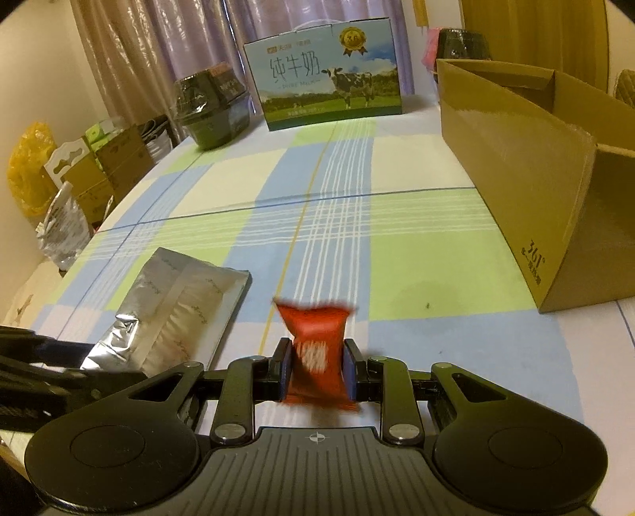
Depth-wise, of pixel (521,172) and pixel (121,71), the nearer is pixel (521,172).
Pixel (234,242) appears at a camera distance of 0.32 meters.
Measured from the camera, pixel (256,249) is 0.30 meters away.
From the lens, pixel (225,76) is about 0.52 meters away.
The distance between the lens and pixel (391,71) is 0.44 meters.
Pixel (270,346) is at a depth of 0.21 meters.
